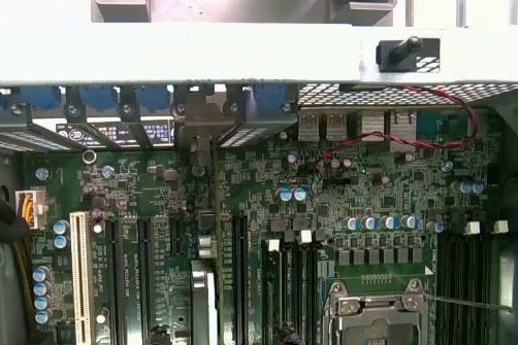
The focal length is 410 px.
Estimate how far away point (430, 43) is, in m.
0.119
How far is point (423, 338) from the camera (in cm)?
28.4
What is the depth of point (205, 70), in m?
0.114
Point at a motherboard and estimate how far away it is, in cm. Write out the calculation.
Location: (252, 249)
Endpoints: (35, 304), (441, 270)
Size in pixels = √((441 - 35)² + (304 - 270)²) = 407 px
Physical size ≈ 27.4 cm
Distance from the camera = focal length · physical size / size in pixels = 410 · 27.4 / 407 = 27.6 cm
